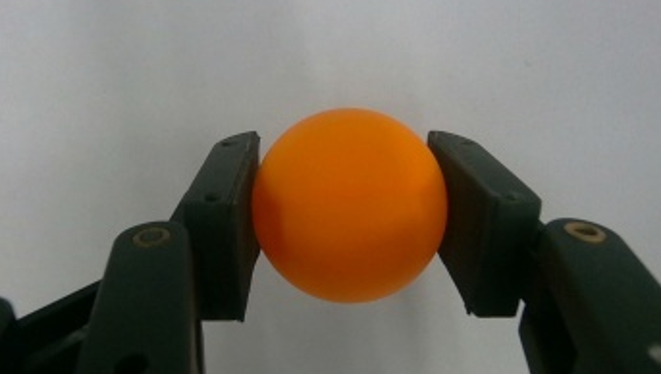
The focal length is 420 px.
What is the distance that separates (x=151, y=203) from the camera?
139 millimetres

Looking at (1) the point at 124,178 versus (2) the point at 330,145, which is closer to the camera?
(2) the point at 330,145

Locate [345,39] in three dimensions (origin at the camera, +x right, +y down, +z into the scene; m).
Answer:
(0.005, -0.048, 0.134)

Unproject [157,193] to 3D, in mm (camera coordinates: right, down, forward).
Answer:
(-59, 2, 139)

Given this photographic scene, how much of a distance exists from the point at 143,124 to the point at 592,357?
0.440 feet

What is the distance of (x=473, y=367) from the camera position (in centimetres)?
13.9

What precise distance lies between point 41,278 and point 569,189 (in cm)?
17.9

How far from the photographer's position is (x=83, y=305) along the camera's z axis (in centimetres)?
6.9

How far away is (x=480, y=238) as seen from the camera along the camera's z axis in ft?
0.26

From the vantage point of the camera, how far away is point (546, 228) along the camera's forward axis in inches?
2.96

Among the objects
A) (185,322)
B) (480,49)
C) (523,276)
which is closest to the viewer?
(185,322)

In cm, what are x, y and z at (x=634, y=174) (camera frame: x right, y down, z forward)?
(9.6, -0.4, 13.5)

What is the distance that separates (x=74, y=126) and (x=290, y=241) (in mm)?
99

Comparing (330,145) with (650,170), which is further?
(650,170)

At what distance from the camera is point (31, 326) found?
6.1 centimetres

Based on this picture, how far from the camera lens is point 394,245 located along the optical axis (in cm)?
8.6

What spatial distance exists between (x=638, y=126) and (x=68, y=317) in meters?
0.16

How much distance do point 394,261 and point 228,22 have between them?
0.317 ft

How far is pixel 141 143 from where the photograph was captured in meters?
0.14

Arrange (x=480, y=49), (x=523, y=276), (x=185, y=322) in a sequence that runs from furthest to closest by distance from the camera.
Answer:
(x=480, y=49) → (x=523, y=276) → (x=185, y=322)

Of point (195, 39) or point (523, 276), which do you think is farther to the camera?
point (195, 39)

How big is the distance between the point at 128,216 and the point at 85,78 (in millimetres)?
49

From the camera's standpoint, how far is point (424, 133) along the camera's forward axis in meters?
0.13
